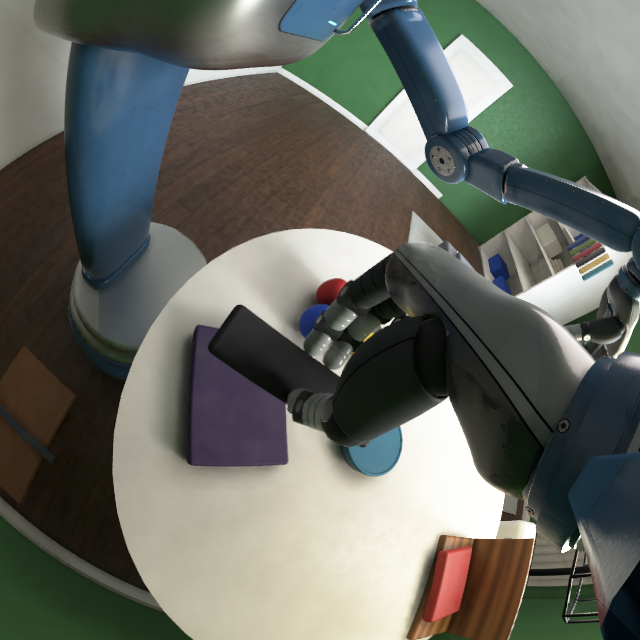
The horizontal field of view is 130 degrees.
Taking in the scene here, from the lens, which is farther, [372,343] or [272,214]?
[272,214]

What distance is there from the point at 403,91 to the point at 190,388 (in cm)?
421.4

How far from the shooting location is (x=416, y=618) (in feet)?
1.253

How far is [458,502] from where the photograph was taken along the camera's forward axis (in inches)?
24.53

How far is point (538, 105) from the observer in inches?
85.51

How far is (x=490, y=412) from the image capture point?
0.068 m

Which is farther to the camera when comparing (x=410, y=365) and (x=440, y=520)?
(x=440, y=520)

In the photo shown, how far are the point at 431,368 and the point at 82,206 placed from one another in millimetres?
701

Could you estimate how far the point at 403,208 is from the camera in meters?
2.882

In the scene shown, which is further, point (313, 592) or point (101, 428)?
point (101, 428)

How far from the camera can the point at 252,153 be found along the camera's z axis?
1.865m

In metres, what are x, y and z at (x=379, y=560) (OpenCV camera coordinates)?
(0.126, 0.511, 0.436)

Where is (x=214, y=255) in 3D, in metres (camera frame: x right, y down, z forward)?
(-0.543, -0.332, 1.356)

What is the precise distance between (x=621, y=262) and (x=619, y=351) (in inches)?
131.89

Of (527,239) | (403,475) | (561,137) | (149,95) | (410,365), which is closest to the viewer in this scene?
(410,365)

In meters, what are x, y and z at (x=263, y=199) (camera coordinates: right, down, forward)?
(-0.372, -0.794, 1.717)

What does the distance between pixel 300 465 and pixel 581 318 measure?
4403 millimetres

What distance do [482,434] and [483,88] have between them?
4.330 m

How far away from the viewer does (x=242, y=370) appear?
21.4cm

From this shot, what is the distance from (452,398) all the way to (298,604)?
21.30 inches

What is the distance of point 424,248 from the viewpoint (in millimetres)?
140

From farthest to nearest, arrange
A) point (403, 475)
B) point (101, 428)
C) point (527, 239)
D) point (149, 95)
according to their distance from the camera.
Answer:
point (527, 239) > point (101, 428) > point (403, 475) > point (149, 95)

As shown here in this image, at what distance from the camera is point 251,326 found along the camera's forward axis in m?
0.227
